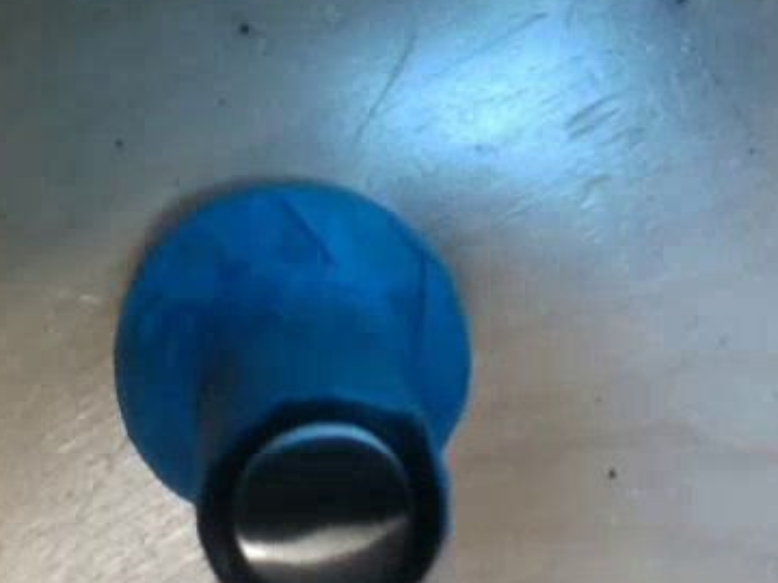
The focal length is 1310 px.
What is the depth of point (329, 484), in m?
0.123
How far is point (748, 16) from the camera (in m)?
0.191
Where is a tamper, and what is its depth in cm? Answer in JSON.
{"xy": [286, 320], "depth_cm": 15.3}
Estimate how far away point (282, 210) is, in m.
0.179
